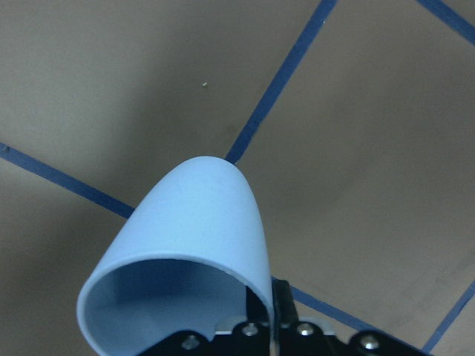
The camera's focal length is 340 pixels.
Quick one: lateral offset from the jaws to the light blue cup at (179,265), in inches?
From here, 1.9 inches to the left.
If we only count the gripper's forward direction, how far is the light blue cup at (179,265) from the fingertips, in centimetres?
Something like 4.6 centimetres.
